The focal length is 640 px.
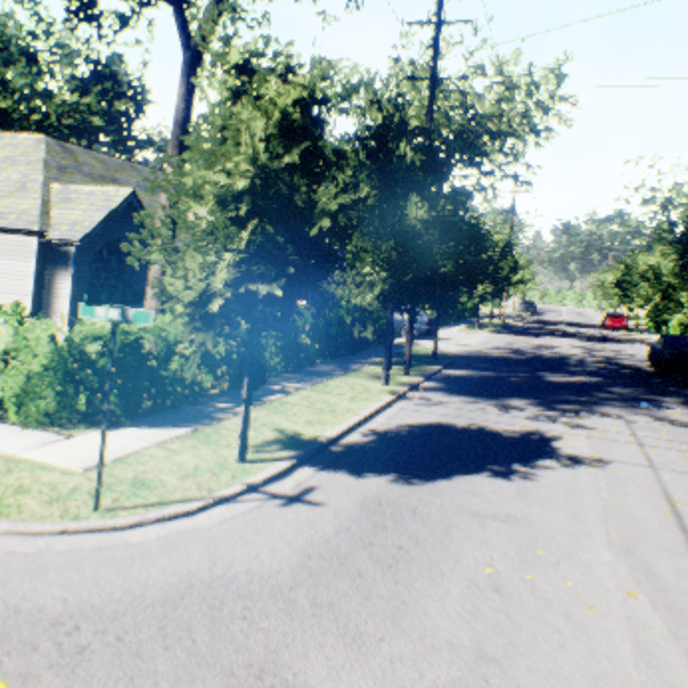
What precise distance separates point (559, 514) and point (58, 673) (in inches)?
253

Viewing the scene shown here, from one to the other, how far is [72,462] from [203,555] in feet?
10.4

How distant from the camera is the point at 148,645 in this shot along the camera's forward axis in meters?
5.24

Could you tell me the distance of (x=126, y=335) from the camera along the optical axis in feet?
35.2

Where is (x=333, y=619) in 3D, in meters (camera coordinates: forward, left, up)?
(5.84, 0.09, -2.32)

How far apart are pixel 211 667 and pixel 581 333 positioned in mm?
47234

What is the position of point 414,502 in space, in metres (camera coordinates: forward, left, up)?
(8.95, -0.96, -2.07)

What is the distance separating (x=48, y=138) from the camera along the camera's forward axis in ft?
90.1

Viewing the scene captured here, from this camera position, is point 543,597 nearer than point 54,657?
No

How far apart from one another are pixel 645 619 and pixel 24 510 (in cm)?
642

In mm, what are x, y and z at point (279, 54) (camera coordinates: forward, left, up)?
(8399, 895, 4041)

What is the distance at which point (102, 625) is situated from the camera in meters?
5.45

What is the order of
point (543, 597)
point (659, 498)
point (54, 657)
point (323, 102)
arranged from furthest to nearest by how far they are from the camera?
point (659, 498)
point (323, 102)
point (543, 597)
point (54, 657)

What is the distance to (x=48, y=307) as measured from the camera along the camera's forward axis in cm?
2239

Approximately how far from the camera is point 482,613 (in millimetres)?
6167

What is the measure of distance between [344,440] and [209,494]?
3.93 metres

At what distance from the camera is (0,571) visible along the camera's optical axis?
20.1 feet

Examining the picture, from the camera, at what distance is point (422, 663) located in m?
5.34

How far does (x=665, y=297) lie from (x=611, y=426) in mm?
18123

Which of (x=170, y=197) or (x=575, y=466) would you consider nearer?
(x=170, y=197)

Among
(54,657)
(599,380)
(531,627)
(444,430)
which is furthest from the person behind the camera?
(599,380)

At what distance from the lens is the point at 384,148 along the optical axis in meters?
16.1

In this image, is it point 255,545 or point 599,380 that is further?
point 599,380
